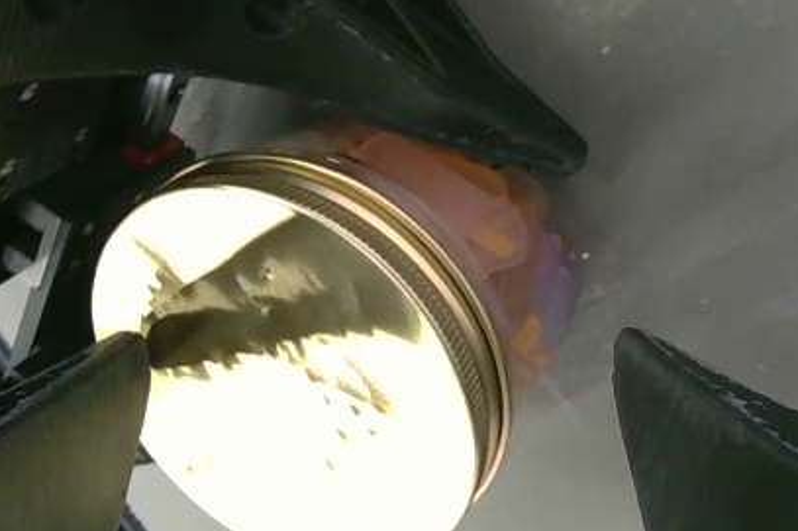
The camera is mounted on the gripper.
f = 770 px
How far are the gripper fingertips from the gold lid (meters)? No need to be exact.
0.02 meters
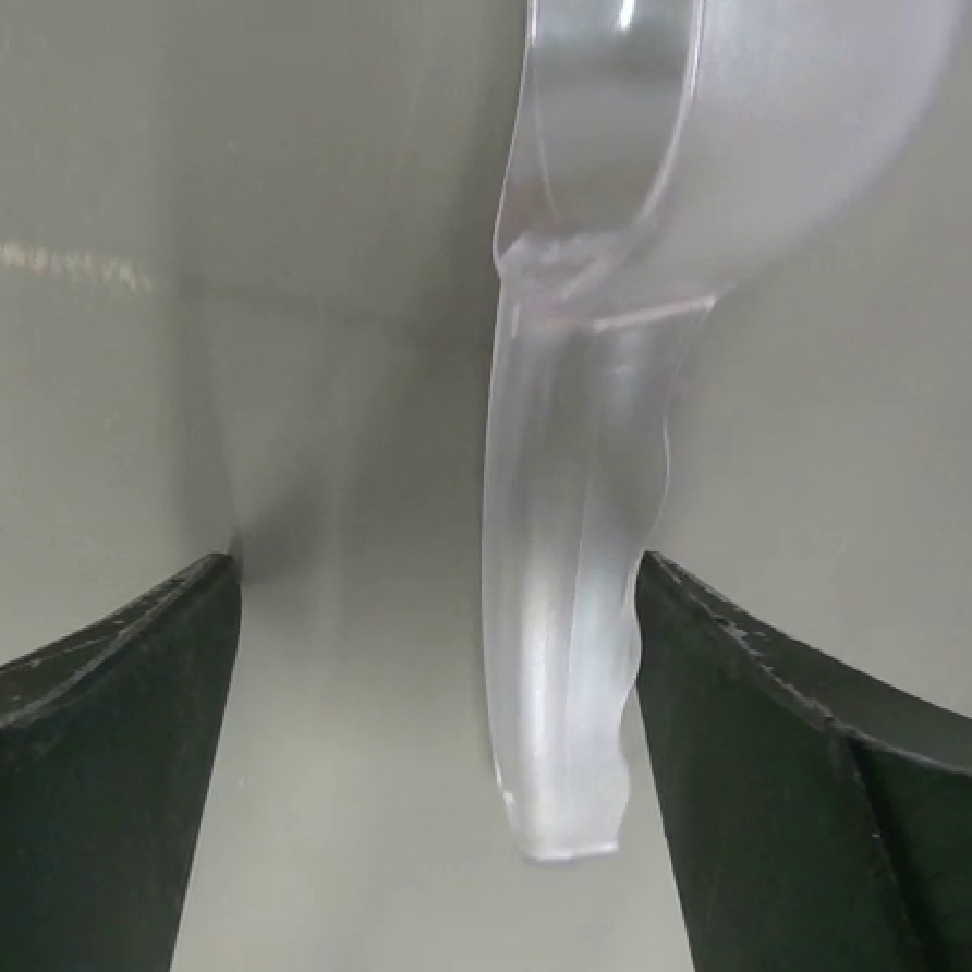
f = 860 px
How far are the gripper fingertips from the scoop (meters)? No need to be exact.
0.09 meters
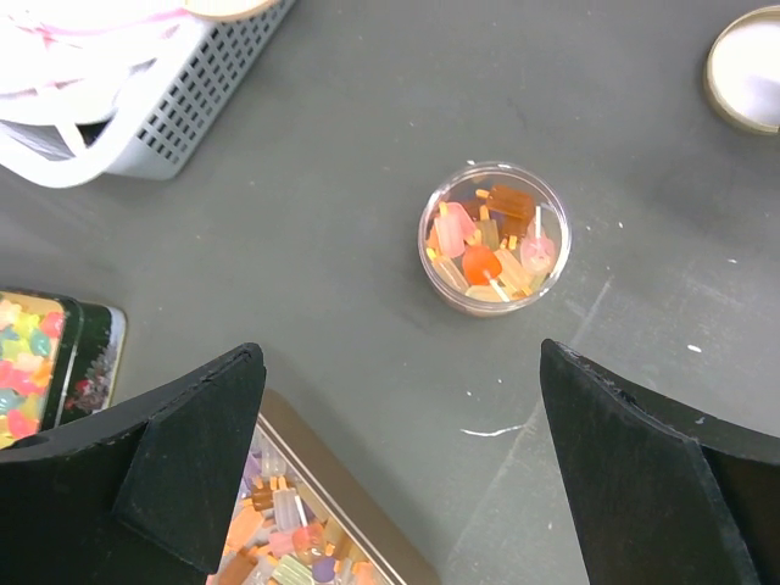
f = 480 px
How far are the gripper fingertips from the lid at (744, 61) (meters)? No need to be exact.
0.33 meters
